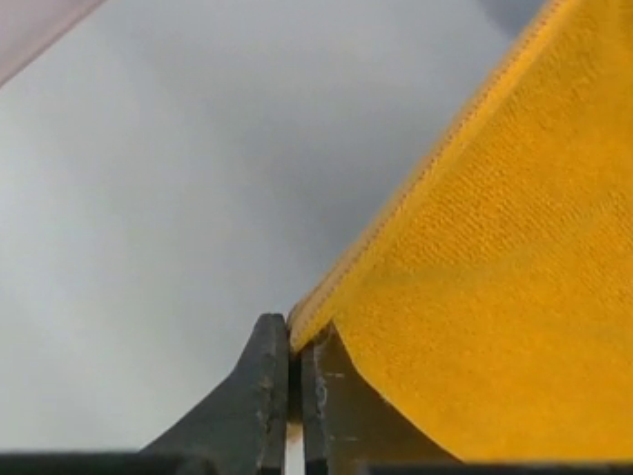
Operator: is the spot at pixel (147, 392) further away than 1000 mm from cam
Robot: No
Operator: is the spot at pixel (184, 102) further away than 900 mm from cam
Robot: No
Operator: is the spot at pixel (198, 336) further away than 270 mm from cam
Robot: Yes
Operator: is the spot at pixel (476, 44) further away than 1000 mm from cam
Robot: No
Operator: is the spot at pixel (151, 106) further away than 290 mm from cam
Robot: Yes
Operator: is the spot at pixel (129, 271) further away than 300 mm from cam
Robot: Yes
